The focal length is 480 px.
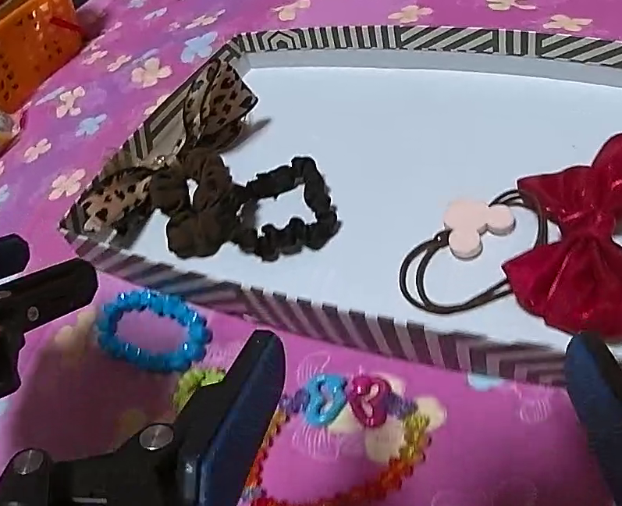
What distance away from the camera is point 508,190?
0.781ft

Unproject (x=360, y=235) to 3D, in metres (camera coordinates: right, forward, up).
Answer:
(0.025, 0.249, 0.009)

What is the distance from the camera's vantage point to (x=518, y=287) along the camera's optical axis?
0.19 meters

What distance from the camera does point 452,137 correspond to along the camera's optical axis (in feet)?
0.91

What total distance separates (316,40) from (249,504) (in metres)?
0.32

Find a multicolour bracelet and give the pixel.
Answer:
(343, 450)

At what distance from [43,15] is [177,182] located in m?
0.49

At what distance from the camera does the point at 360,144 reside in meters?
0.29

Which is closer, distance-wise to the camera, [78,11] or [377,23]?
[377,23]

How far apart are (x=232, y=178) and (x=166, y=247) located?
0.06 metres

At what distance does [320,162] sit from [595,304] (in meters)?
0.18

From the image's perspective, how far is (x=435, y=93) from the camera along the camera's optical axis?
309mm

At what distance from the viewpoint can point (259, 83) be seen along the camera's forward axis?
383mm

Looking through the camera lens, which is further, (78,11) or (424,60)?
(78,11)

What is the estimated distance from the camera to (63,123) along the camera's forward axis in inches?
18.44

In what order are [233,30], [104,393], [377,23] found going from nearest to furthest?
[104,393], [377,23], [233,30]

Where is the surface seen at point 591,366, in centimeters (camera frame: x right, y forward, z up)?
(6.0, 9.0, -2.6)

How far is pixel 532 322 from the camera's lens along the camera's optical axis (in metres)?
0.19
